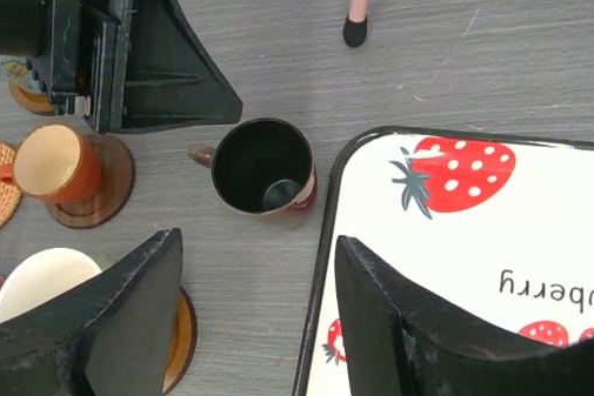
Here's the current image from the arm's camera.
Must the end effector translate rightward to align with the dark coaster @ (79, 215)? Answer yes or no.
No

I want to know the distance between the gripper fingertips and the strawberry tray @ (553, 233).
Approximately 28.3 cm

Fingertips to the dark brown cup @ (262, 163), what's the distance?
Approximately 23.2 cm

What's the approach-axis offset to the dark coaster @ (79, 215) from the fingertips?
Approximately 18.1 cm

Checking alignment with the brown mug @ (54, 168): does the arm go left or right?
Left

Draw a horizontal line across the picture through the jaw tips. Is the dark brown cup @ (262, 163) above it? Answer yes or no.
Yes

